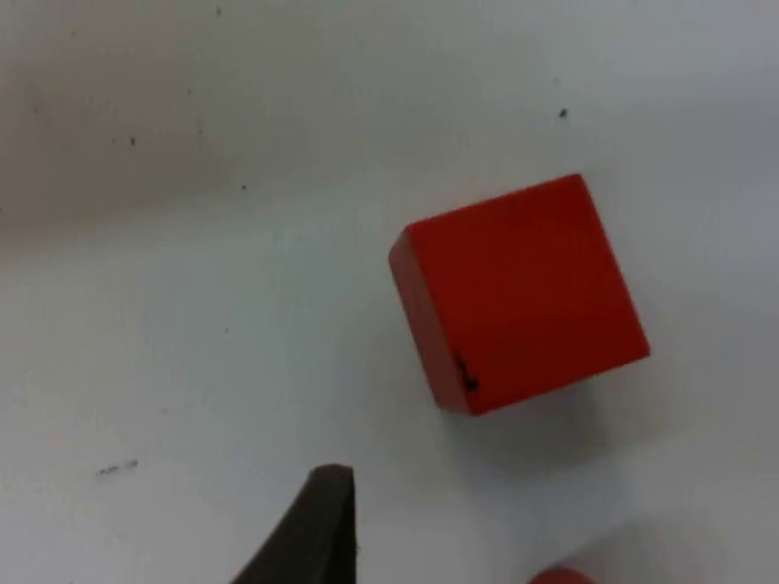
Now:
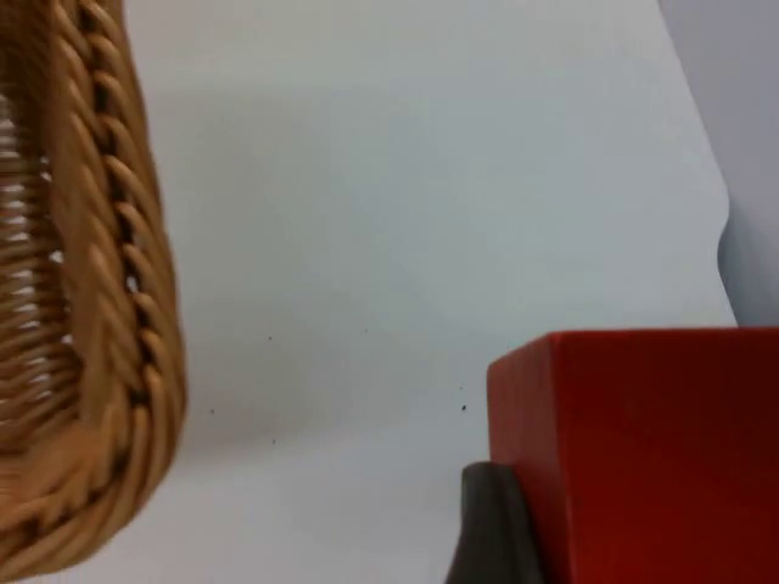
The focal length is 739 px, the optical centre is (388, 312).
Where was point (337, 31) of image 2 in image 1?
out of view
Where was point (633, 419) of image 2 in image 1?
moved
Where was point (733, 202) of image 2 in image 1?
out of view
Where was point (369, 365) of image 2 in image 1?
[387, 48]
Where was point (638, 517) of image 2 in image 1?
moved
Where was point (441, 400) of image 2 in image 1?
[515, 101]
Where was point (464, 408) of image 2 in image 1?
[555, 111]
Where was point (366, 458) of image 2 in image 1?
[394, 205]
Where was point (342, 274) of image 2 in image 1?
out of view
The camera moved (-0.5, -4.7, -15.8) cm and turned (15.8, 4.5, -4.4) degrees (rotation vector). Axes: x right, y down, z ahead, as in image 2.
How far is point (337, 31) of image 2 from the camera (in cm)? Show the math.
In image 1: out of view, so can't triangulate
Depth by eye ~ 47.5 cm
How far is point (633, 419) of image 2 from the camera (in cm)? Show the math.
In image 1: it moved, so can't triangulate
Depth by eye ~ 8.8 cm
